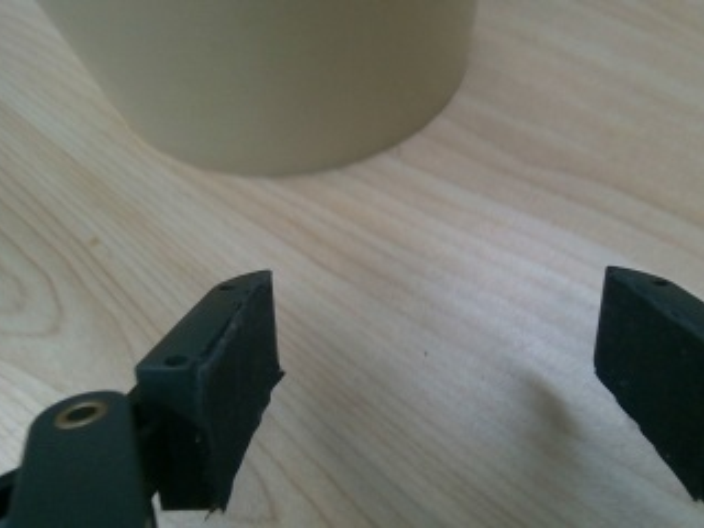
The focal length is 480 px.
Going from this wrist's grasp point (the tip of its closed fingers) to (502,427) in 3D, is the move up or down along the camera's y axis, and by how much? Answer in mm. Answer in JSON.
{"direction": "down", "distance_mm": 32}

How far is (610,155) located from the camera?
147 millimetres

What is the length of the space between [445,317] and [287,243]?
0.165 ft

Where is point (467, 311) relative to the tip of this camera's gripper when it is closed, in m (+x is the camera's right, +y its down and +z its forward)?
(0.011, 0.006, 0.014)

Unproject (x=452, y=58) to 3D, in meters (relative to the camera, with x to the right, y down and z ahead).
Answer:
(0.032, -0.066, 0.151)

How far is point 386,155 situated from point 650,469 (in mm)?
112

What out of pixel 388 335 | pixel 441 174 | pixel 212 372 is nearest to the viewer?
pixel 212 372

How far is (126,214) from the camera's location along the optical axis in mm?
150

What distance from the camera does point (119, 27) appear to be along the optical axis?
11.9 centimetres

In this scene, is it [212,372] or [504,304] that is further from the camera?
[504,304]

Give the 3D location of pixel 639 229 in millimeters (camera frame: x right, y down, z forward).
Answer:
(84, -10, 132)

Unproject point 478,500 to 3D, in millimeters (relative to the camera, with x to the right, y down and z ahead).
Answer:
(28, 52, 102)

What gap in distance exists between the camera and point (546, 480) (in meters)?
0.102

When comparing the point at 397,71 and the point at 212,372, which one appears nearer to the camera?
the point at 212,372

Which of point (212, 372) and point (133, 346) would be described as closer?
point (212, 372)

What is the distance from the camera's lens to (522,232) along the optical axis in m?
0.135

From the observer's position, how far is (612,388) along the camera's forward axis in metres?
0.093

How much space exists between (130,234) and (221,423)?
0.309ft

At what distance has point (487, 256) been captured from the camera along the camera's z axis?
13.2 cm

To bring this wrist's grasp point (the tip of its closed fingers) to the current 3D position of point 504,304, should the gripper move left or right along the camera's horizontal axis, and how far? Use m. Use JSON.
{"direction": "right", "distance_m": 0.021}

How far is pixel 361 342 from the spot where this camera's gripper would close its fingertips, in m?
0.025

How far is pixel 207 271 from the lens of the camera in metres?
0.138

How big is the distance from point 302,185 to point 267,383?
6.9 cm

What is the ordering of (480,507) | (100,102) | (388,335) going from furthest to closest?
(100,102), (388,335), (480,507)

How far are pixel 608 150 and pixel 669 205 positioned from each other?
0.026 meters

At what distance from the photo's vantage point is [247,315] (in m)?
0.082

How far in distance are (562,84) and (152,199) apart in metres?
0.144
